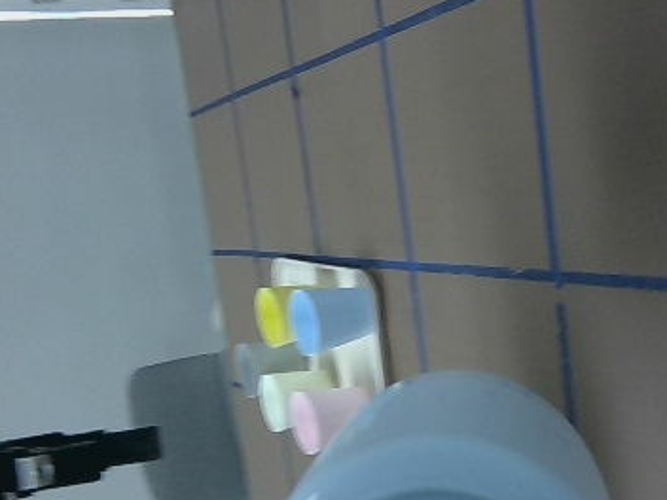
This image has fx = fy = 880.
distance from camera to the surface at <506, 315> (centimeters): 77.8
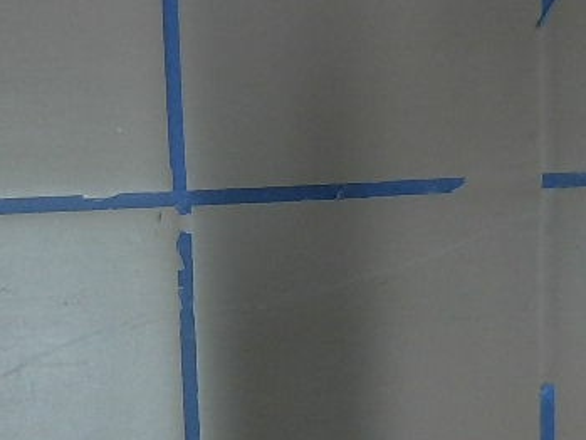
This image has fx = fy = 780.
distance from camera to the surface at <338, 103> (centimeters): 50.5
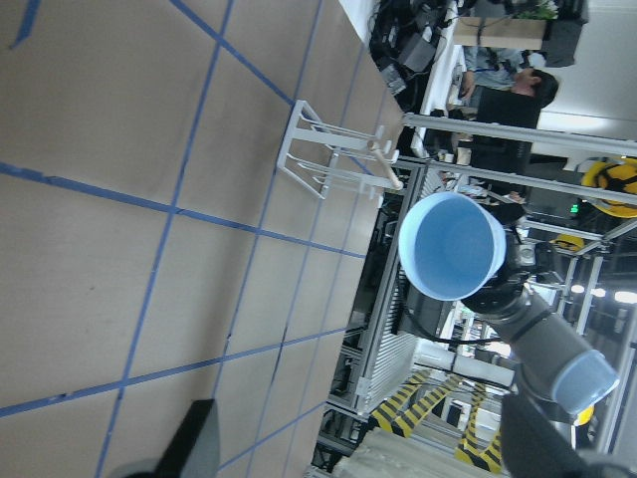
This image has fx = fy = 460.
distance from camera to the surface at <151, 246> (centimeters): 59.9
